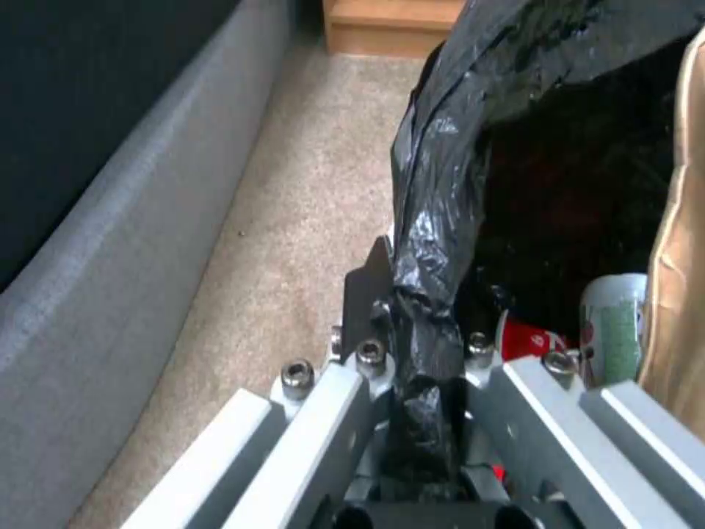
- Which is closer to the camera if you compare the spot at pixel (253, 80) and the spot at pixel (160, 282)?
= spot at pixel (160, 282)
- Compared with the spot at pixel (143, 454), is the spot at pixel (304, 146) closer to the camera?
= no
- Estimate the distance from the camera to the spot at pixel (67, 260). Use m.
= 0.315
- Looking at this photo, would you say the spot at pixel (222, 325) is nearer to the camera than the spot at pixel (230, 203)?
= yes
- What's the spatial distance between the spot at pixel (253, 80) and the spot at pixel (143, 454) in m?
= 0.466
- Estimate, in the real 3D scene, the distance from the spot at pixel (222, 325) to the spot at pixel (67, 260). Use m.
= 0.195
